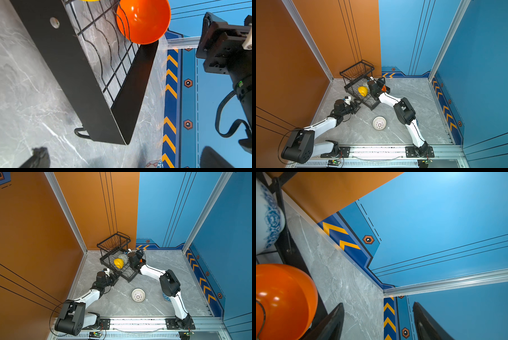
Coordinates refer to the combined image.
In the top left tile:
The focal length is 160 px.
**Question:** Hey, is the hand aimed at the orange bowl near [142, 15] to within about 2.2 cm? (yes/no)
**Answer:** No

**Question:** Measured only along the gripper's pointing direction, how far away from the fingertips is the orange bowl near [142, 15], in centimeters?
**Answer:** 29 cm forward.

